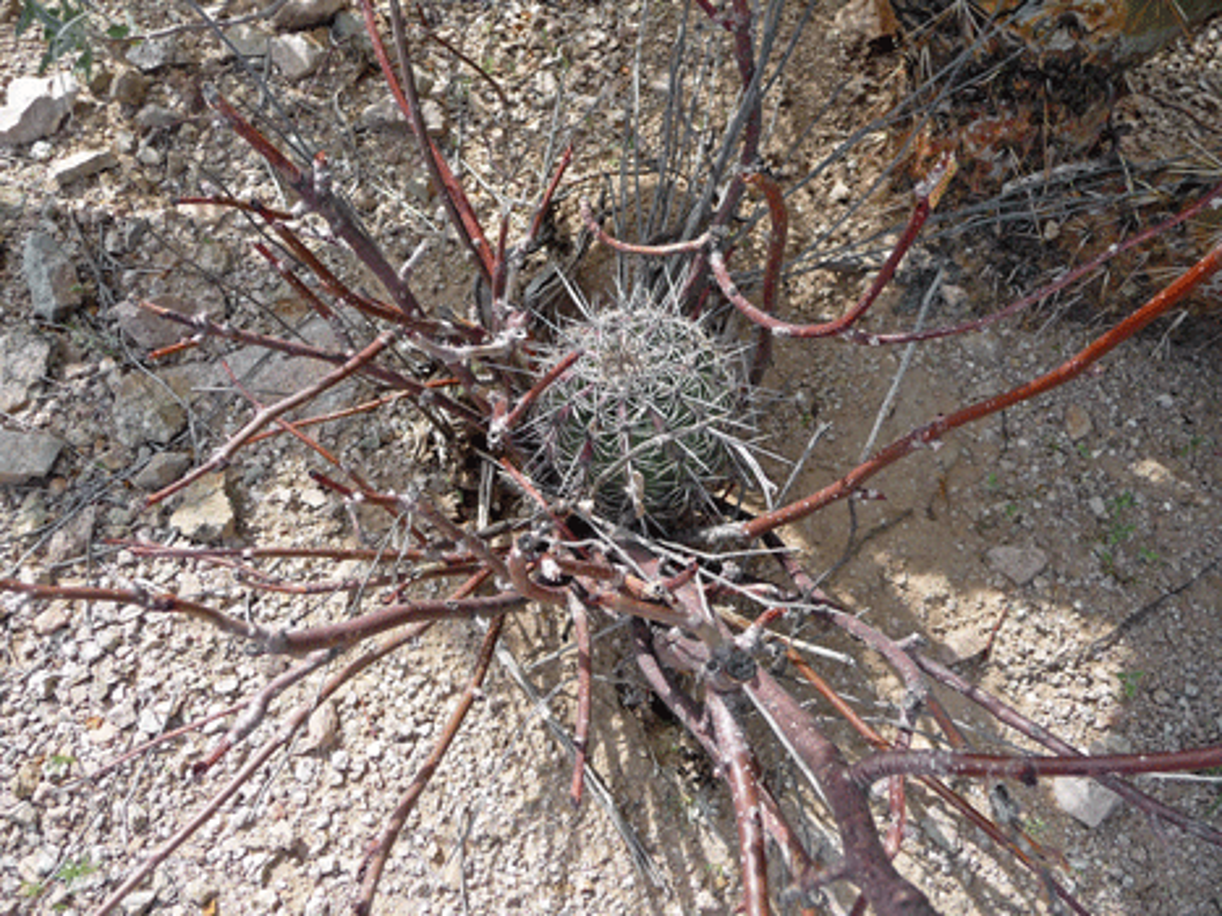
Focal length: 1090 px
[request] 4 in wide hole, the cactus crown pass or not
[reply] No
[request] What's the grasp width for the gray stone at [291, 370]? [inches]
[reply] 2.0 in
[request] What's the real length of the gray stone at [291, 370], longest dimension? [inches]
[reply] 3.7 in
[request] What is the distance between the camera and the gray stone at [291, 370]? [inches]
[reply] 34.2 in
